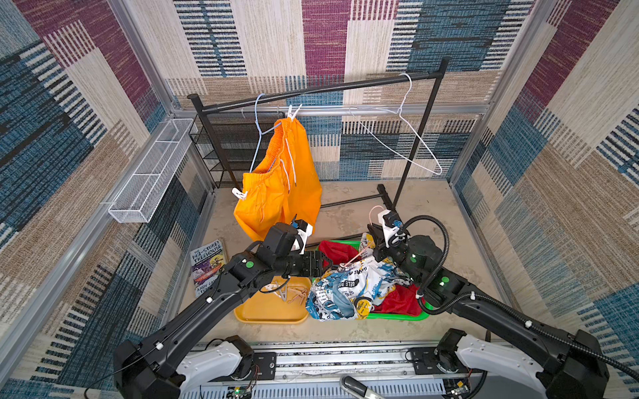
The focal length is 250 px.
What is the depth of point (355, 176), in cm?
125.5
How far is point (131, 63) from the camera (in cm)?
77.0
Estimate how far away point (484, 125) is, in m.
1.003
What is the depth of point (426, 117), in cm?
76.3
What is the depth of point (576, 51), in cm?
64.5
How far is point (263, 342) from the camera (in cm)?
81.4
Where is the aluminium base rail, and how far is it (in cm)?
(391, 371), 74.2 cm
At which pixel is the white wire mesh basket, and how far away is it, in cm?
(139, 199), 72.1 cm
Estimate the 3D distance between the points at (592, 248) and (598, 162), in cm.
20.8
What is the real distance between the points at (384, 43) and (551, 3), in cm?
46.0
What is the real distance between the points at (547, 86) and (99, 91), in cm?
122.6
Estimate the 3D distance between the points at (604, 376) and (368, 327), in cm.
51.8
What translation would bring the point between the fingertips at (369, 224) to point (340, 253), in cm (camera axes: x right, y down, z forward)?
-7.4, 11.0, 13.9
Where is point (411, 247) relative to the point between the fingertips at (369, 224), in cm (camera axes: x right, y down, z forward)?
5.8, 3.6, -18.9
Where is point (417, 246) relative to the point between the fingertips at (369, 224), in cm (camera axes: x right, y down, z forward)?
7.1, 3.3, -18.8
